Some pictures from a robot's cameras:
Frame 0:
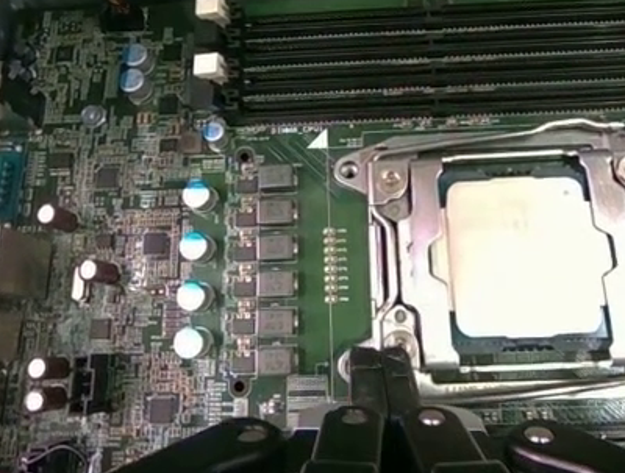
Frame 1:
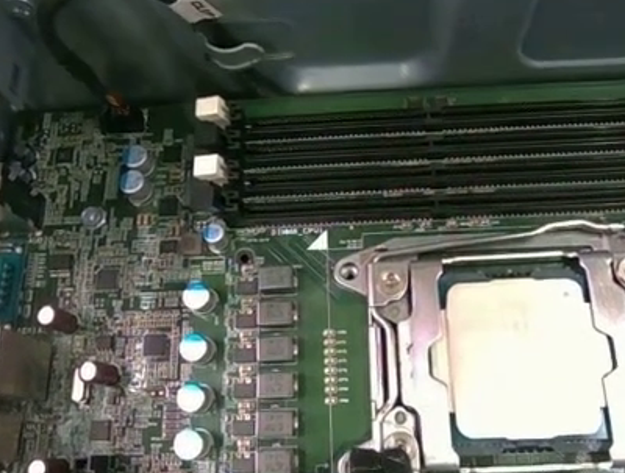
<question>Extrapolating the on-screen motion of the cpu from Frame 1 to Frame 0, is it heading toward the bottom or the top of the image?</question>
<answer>the top</answer>
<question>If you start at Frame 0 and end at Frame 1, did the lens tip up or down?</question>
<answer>up</answer>
